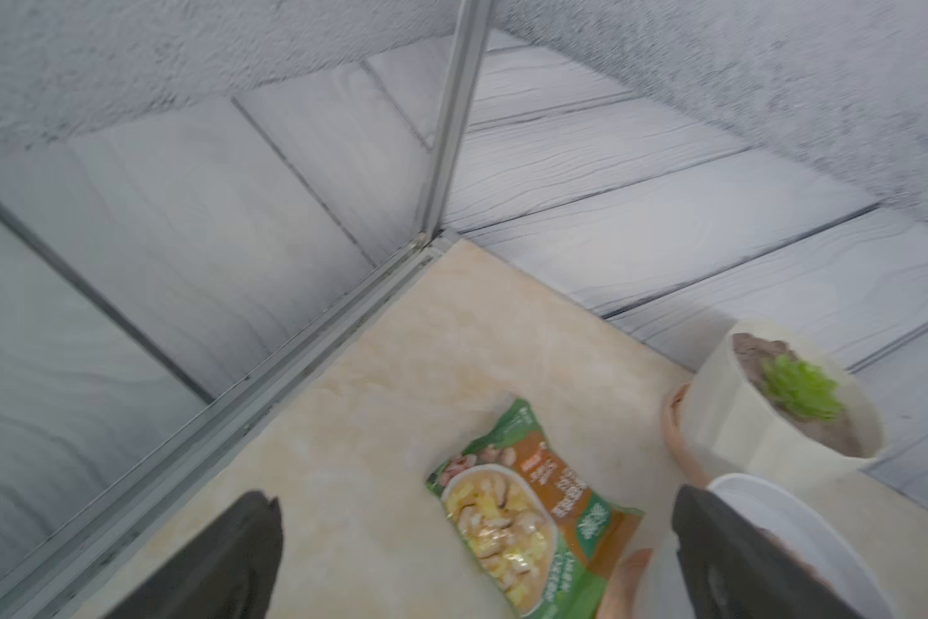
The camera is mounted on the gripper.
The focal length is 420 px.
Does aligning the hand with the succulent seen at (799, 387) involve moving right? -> Yes.
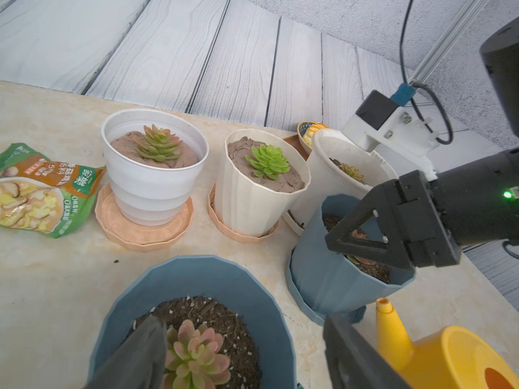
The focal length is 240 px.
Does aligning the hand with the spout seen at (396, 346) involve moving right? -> Yes.
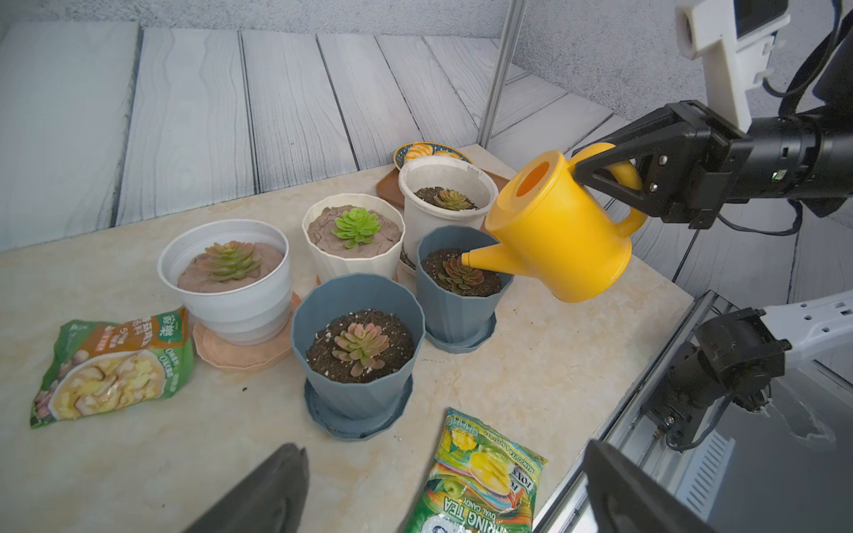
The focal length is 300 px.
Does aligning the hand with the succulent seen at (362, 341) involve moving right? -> No.
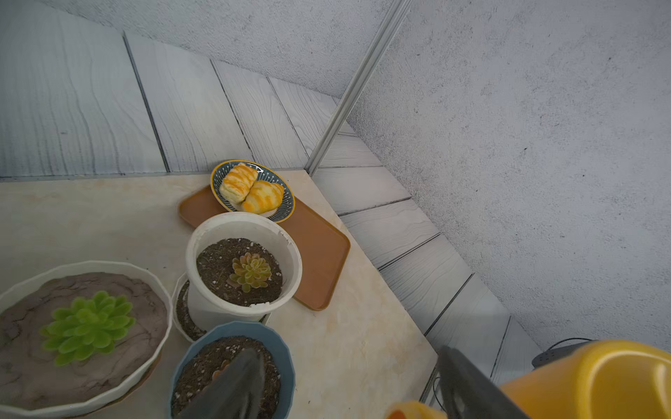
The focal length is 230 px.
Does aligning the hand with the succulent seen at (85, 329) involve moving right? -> No.
